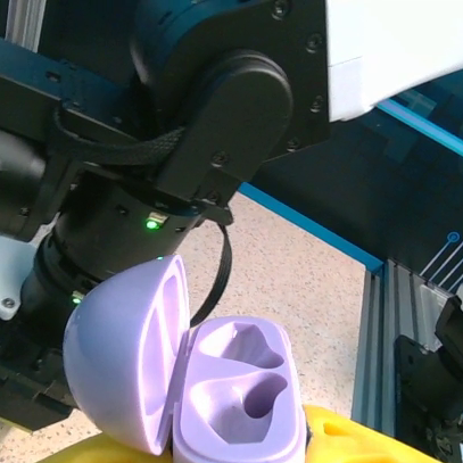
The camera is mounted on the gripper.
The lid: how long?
1.1in.

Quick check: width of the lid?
0.7in.

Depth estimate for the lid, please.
2.5in.

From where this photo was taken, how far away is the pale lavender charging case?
2.8in.

